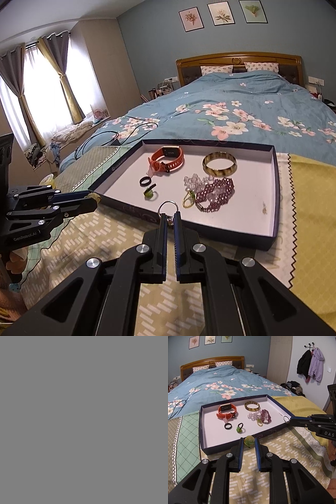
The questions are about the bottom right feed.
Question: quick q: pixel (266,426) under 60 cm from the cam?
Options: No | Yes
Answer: Yes

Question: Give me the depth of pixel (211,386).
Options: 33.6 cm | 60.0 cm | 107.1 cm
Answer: 60.0 cm

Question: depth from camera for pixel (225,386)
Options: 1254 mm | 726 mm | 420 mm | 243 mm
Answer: 726 mm

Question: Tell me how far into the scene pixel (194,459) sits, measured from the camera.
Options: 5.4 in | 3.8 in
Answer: 5.4 in

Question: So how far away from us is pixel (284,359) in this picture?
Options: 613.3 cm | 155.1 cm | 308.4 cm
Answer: 155.1 cm

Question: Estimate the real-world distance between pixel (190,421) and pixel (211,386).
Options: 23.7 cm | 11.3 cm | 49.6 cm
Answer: 49.6 cm

